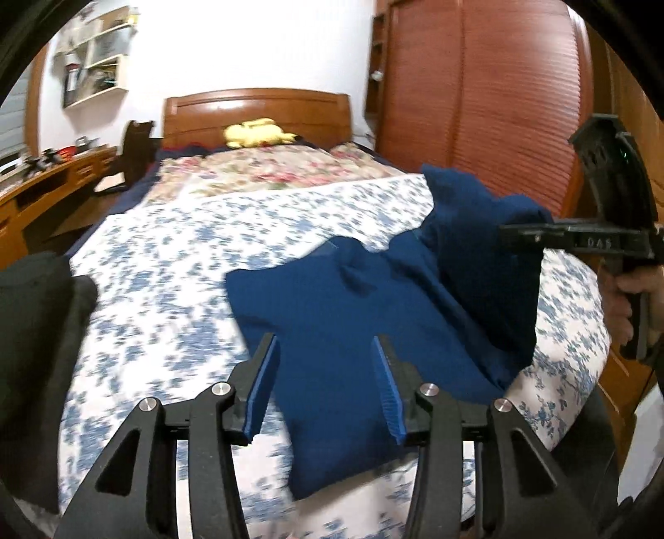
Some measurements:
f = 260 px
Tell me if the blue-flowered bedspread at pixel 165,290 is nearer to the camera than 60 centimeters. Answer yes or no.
Yes
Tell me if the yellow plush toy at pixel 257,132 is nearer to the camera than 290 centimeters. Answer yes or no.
Yes
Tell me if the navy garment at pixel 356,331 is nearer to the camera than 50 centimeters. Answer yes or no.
Yes
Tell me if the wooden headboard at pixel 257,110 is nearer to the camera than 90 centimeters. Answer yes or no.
No
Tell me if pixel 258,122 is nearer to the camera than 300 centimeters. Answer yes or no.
Yes
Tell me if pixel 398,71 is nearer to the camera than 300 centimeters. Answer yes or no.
Yes
